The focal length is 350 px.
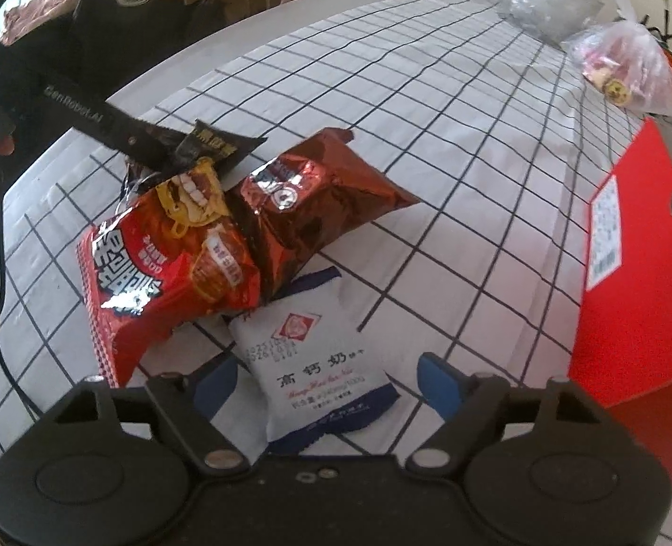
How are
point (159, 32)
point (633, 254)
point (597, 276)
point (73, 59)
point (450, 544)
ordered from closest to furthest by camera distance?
point (450, 544)
point (633, 254)
point (597, 276)
point (73, 59)
point (159, 32)

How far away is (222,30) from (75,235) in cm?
34.0

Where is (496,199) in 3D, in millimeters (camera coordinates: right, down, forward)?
(121, -55, 241)

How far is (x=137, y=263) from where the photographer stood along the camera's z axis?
0.505 feet

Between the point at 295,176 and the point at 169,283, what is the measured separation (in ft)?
0.259

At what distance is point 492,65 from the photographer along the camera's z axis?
36.1 cm

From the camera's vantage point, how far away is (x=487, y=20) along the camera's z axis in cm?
48.8

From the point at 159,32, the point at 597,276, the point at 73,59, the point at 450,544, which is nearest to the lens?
the point at 450,544

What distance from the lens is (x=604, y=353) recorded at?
147 mm

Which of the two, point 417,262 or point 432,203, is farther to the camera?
point 432,203

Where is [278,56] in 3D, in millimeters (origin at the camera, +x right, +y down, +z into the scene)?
(-61, -234, 324)

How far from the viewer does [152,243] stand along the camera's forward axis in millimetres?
157

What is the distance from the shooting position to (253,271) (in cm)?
15.4

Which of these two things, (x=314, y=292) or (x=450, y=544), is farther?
(x=314, y=292)

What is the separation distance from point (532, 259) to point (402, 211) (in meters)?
0.098

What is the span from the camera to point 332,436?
0.508ft

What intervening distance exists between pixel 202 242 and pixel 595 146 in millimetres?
409

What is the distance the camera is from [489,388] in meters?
0.082

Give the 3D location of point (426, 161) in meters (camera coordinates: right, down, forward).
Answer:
(0.068, -0.084, 0.252)

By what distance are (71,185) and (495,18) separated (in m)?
0.739

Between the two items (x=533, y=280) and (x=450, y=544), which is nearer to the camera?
(x=450, y=544)

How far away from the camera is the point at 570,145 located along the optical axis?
29.0cm

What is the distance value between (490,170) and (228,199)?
0.663 feet
